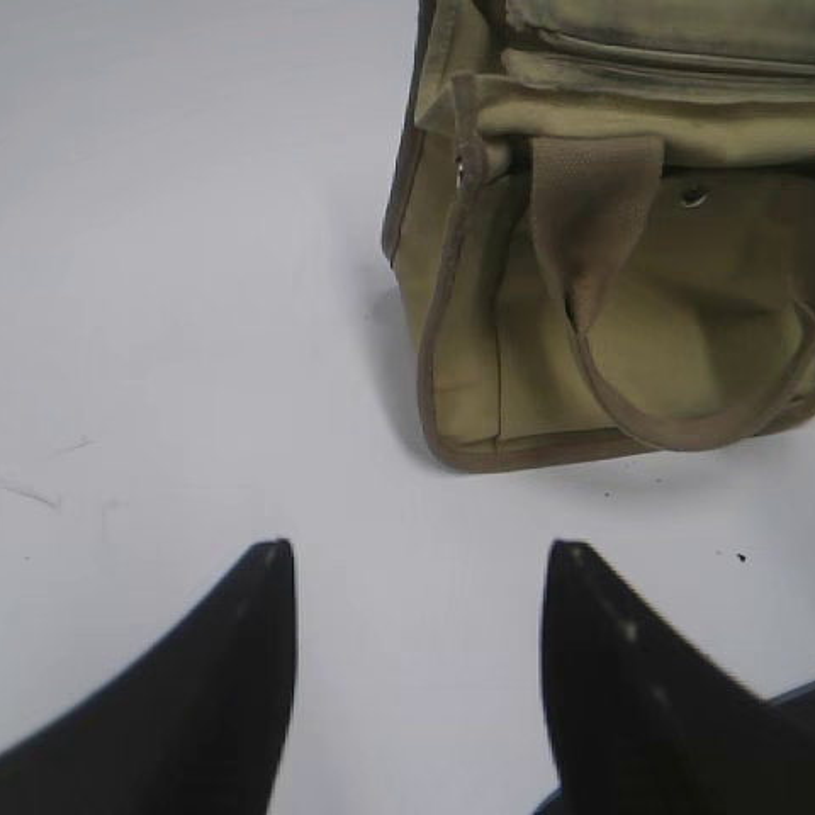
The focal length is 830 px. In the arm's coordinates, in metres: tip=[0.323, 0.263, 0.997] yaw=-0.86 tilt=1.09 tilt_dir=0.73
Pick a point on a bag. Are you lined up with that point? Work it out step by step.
Bag: at (622, 325)
Going straight down, the gripper lands: below the picture
Offset right in the picture ≈ 0.095 m
Offset up in the picture ≈ 0.227 m
Picture right, in the arm's axes = (cos(yaw), sin(yaw)) = (cos(-0.86), sin(-0.86)) = (0.652, -0.758)
Picture up, in the arm's axes = (-sin(yaw), cos(yaw)) = (0.758, 0.652)
Move = offset right × picture right + offset up × picture up = 0.095 × (0.652, -0.758) + 0.227 × (0.758, 0.652) = (0.234, 0.076) m
New position = tip + move = (0.323, 0.263) + (0.234, 0.076) = (0.557, 0.339) m
Distance to move = √(0.234² + 0.076²) = 0.246 m
Lined up (within 0.02 m)? 0.246 ≥ 0.02, so no
